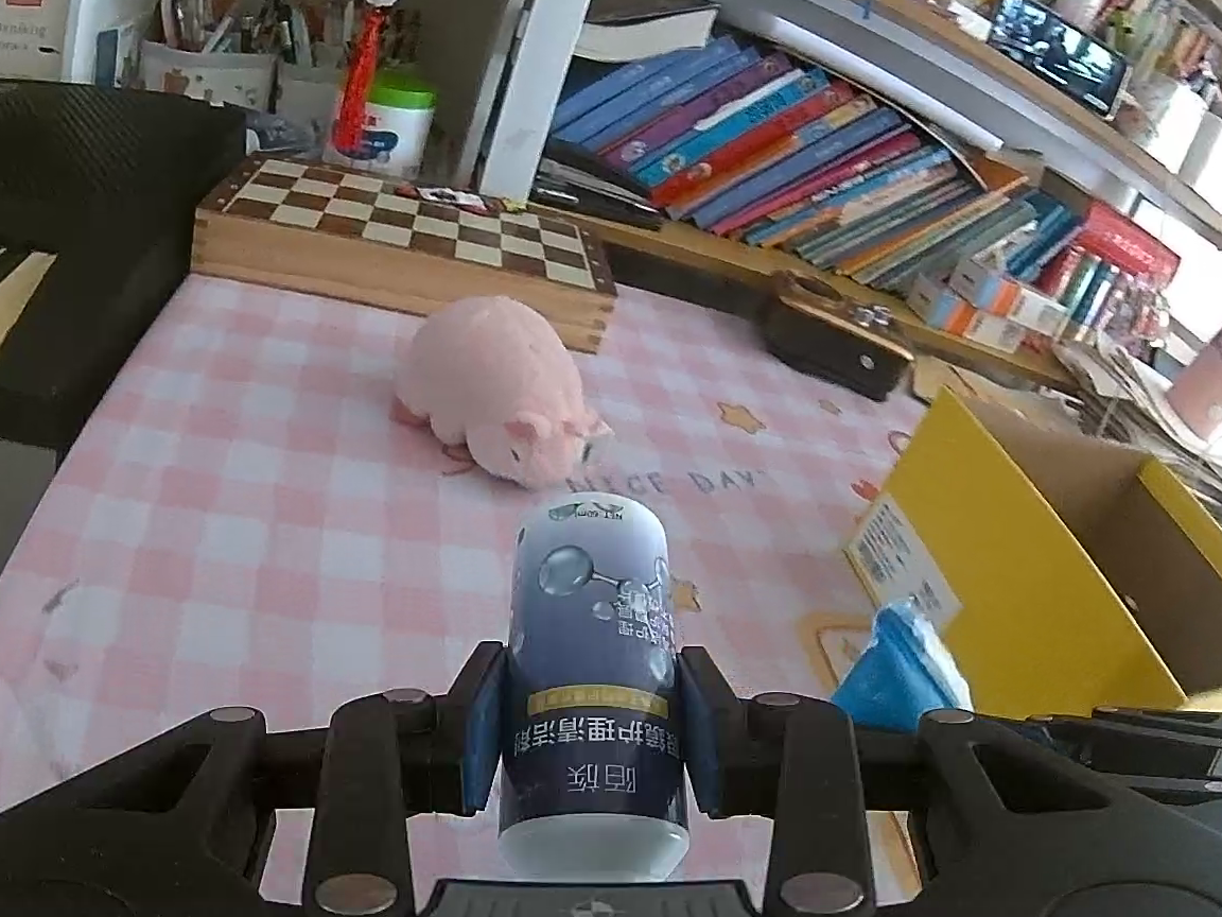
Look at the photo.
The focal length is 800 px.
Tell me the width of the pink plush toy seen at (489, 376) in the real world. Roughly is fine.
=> 105 mm
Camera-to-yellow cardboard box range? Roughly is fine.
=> 299 mm
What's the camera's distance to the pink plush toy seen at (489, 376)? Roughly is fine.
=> 372 mm
